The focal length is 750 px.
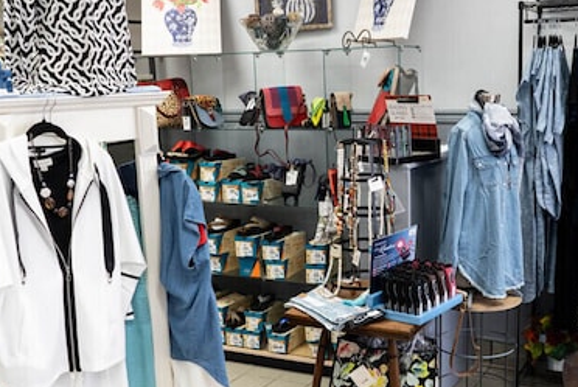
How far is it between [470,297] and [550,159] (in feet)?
2.79

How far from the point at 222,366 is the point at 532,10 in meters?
2.70

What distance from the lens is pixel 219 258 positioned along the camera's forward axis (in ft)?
15.5

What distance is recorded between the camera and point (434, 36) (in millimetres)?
4493

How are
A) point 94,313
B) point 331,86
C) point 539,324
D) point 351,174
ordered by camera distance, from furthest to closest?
point 331,86 > point 539,324 > point 351,174 > point 94,313

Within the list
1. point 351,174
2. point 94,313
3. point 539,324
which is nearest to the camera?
point 94,313

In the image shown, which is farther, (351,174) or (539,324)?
(539,324)

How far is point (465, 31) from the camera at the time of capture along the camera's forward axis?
439 cm

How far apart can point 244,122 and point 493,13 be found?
1614 mm

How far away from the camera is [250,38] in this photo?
5.04 metres

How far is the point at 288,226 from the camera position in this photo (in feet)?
16.0

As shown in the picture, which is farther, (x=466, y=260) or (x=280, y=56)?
(x=280, y=56)

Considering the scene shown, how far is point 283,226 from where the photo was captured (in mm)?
4881

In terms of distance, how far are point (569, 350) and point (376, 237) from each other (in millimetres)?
1473

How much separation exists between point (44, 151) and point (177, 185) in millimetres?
484

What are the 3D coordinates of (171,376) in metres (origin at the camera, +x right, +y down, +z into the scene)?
(-0.44, 0.69, 2.87)

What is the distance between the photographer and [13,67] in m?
2.54

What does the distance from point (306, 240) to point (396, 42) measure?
4.39ft

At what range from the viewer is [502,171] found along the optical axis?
359 cm

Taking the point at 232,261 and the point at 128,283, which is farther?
the point at 232,261

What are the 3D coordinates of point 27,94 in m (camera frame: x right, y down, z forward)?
(-0.83, -0.32, 2.50)

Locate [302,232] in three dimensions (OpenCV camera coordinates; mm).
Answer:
(86, 243, 4729)

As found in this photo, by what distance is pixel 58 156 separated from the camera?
2.45m
